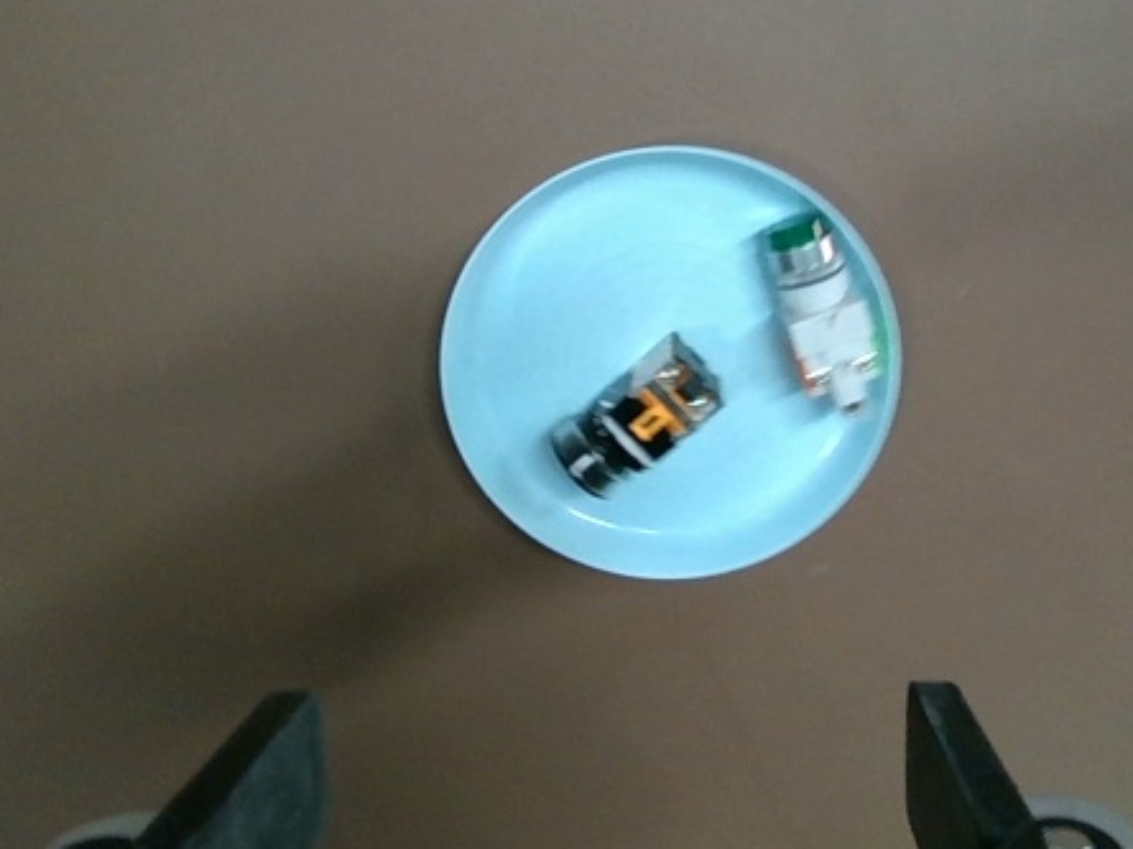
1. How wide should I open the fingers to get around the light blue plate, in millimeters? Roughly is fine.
186
